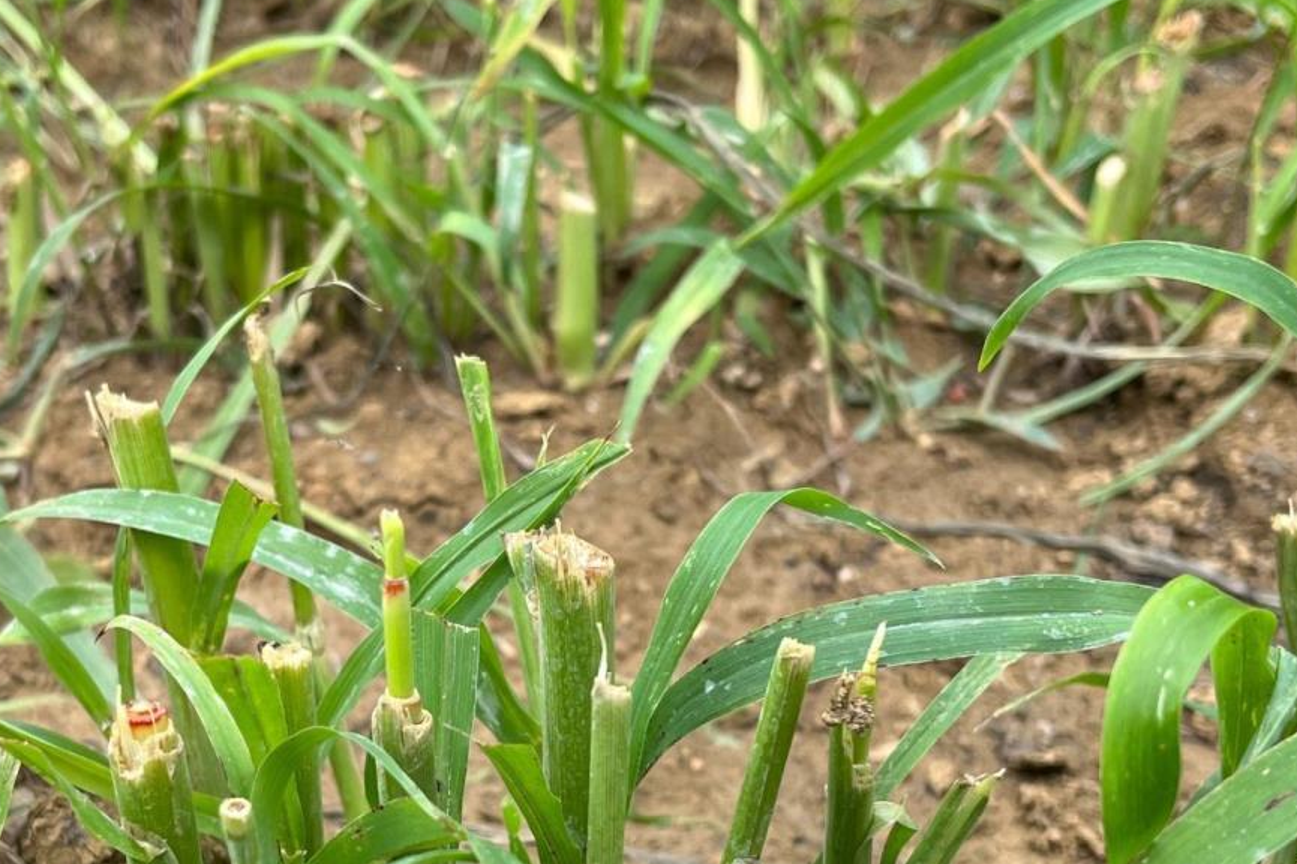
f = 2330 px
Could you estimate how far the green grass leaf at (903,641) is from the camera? Approximately 0.487 meters.
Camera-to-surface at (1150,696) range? Approximately 0.417 meters.
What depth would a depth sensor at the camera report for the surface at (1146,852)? Approximately 0.434 meters.
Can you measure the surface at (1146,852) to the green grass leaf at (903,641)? Approximately 0.076 meters.
